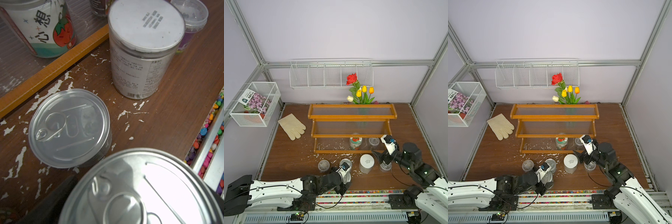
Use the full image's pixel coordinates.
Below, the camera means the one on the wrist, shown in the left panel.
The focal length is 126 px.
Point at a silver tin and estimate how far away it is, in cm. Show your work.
Location: (68, 128)
Edges: (28, 133), (109, 124)
Size in pixels = sqrt((109 - 28)**2 + (133 - 124)**2) = 81 px
Real size ~ 7.5 cm
Depth = focal length * real size / size in pixels = 126 * 7.5 / 81 = 11.7 cm
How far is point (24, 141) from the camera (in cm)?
16.9
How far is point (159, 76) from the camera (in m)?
0.167
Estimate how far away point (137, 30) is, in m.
0.127
